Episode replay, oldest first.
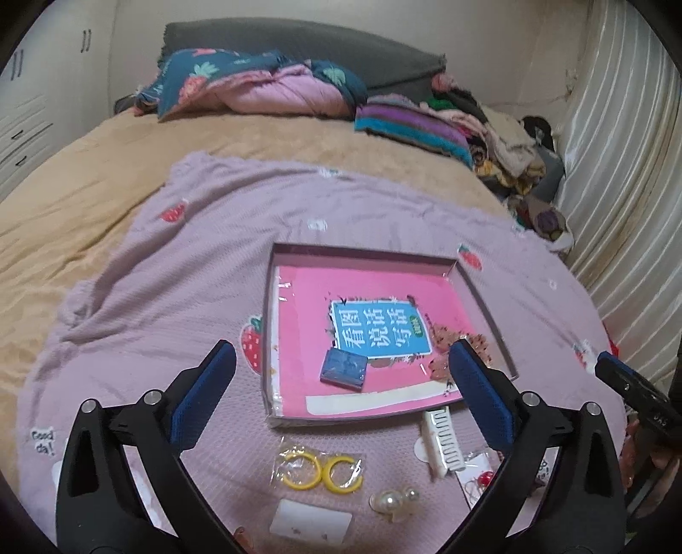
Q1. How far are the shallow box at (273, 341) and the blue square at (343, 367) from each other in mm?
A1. about 84 millimeters

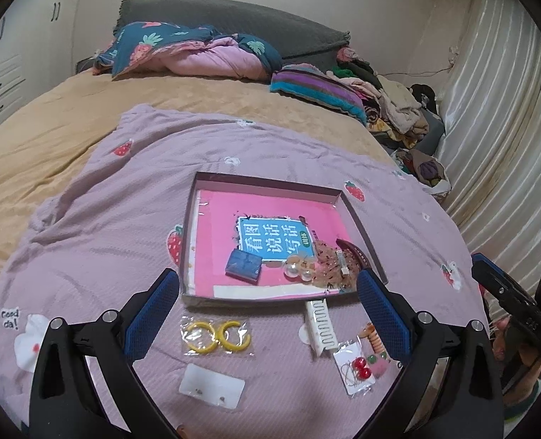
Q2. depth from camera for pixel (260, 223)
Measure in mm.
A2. about 366 millimeters

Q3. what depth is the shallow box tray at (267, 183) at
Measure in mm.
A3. about 406 millimeters

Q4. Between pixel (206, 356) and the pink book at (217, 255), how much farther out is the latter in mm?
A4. about 99 millimeters

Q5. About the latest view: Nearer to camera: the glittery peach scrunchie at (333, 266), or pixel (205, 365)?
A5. pixel (205, 365)

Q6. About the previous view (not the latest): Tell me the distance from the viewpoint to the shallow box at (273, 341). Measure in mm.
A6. about 277 millimeters

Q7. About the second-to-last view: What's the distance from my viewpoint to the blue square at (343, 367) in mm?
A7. about 249 millimeters

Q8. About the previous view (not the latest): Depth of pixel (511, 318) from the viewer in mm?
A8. about 389 millimeters

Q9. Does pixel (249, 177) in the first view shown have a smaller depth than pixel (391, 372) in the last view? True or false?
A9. false

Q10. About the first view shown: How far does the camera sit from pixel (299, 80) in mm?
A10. about 951 millimeters

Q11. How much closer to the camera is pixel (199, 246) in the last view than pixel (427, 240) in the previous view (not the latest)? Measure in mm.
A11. 190 millimeters

